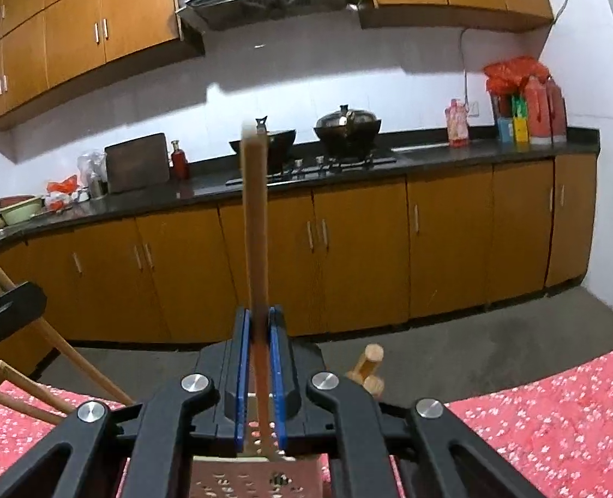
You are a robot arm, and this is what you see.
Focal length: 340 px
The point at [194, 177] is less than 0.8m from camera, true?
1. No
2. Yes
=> 1
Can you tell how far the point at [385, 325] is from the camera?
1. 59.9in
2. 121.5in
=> 1
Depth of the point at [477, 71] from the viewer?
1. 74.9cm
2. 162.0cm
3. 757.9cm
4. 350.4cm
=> 2
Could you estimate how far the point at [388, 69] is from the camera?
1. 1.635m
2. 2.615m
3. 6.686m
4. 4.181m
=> 1
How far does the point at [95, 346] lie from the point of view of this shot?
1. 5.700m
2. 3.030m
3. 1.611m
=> 3
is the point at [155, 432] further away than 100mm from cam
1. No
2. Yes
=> 1
